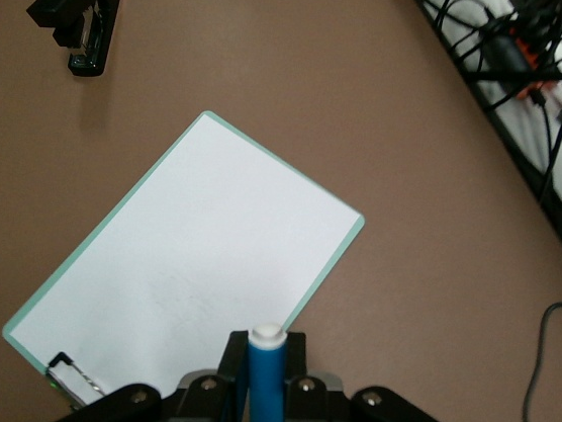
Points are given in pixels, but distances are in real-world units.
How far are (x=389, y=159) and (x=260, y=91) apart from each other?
0.550ft

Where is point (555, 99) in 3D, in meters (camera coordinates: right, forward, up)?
(0.313, 0.432, 0.127)

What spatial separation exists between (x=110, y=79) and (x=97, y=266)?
0.741 ft

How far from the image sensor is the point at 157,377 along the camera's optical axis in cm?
36.3

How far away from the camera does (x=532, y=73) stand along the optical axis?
0.39m

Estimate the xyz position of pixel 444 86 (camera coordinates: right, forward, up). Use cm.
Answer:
(18.8, 44.4, 14.4)

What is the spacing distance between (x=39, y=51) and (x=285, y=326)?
0.45m

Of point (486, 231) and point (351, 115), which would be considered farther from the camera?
point (351, 115)

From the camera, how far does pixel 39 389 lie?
14.49 inches

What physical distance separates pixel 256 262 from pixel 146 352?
0.437 feet

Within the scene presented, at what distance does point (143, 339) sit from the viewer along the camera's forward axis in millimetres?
375

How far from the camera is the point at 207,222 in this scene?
1.341 feet

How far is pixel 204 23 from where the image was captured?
19.32 inches

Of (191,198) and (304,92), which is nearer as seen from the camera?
(191,198)

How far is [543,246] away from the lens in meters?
0.38

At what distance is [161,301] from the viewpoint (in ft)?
1.26

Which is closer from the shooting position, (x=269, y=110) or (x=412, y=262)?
(x=412, y=262)

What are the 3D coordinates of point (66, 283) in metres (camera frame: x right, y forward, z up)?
(-0.215, 0.397, -0.073)

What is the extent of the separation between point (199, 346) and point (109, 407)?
27.4 cm

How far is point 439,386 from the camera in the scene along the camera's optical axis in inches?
13.66

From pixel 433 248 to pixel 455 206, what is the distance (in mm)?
52
